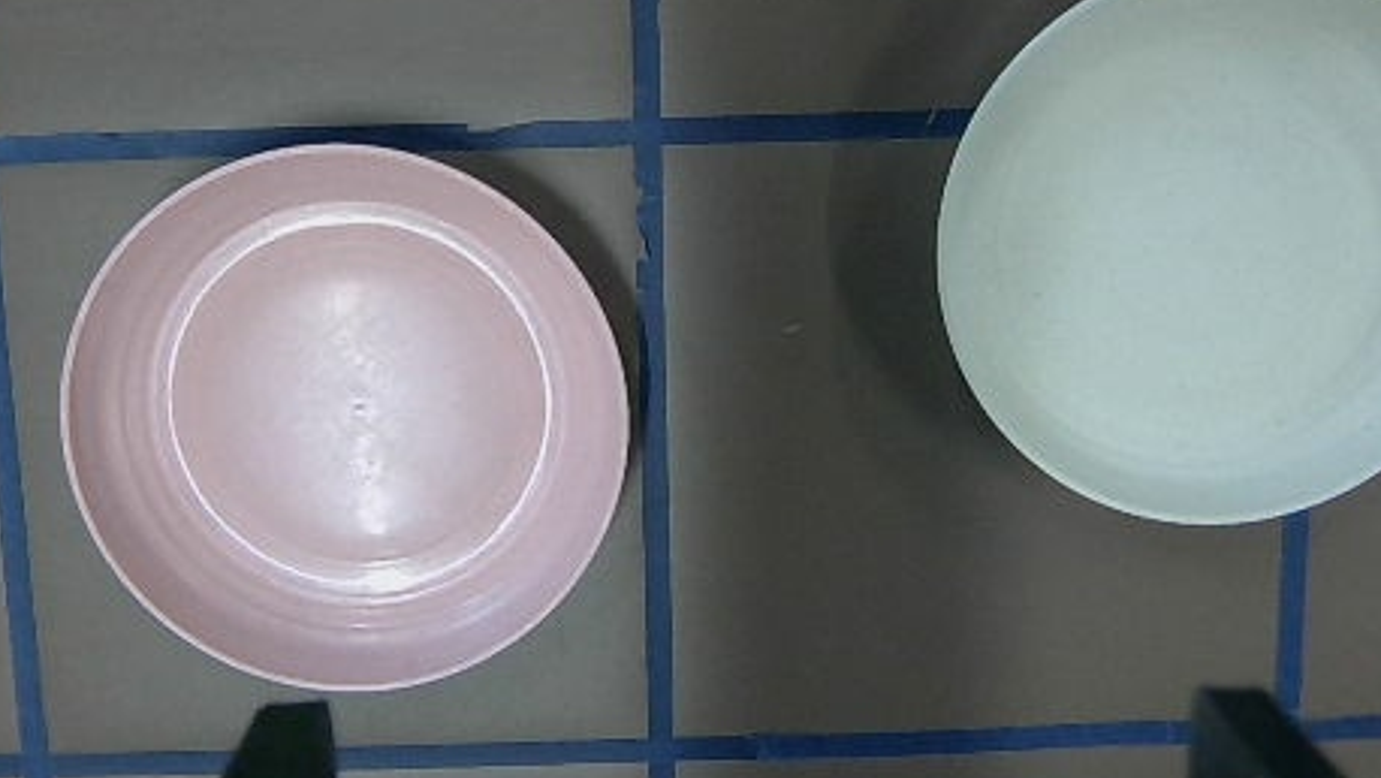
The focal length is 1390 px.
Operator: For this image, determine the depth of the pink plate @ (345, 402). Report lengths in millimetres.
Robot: 516 millimetres
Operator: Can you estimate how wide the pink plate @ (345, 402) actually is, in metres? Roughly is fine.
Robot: 0.20 metres
